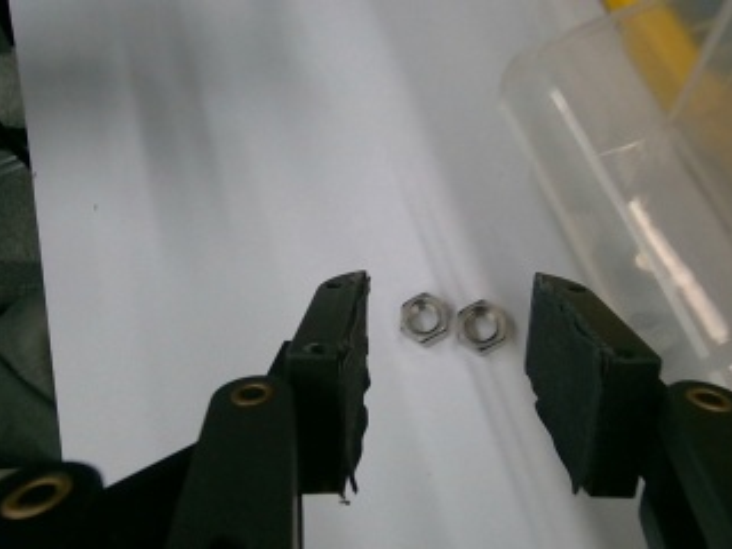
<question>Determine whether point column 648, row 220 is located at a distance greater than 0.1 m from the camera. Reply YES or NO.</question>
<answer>YES</answer>
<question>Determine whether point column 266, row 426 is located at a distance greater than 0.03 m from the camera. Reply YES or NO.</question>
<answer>YES</answer>
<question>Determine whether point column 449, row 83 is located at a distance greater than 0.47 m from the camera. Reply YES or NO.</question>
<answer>NO</answer>
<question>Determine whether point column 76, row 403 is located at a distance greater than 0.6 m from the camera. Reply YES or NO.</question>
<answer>NO</answer>
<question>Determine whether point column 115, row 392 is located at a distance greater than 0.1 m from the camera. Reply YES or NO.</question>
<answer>YES</answer>
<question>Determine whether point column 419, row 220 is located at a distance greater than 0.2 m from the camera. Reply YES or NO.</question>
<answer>YES</answer>
